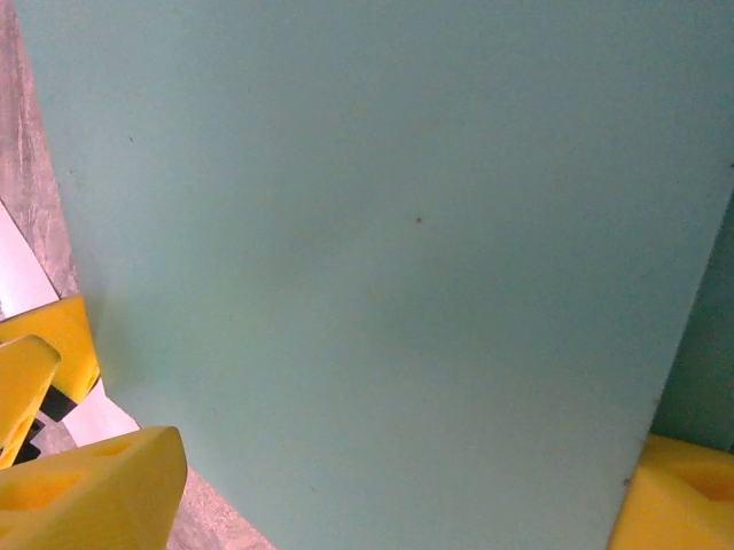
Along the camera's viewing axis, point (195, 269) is 145 millimeters out.
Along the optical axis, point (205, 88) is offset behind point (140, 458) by 38 millimeters.
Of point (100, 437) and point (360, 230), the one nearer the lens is point (360, 230).
